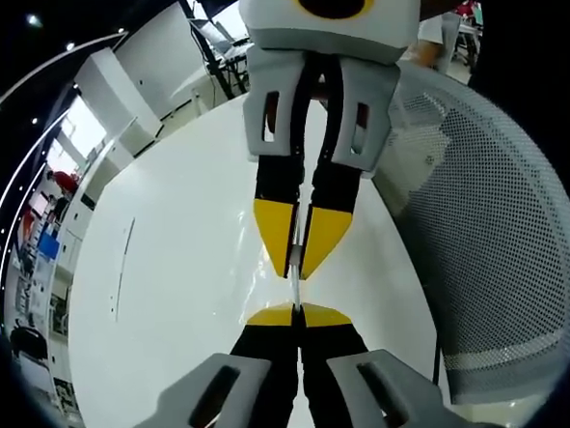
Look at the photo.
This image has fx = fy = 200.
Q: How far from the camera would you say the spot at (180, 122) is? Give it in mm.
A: Looks like 3320 mm.
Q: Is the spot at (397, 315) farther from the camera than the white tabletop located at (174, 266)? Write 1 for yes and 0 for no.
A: 0
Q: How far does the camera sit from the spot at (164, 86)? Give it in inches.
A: It's 132.7 in away.
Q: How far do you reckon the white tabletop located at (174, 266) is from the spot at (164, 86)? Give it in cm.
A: About 497.0 cm apart.
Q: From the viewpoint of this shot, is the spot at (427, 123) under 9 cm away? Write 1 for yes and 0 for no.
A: 0
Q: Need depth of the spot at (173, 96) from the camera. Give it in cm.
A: About 175.6 cm from the camera.
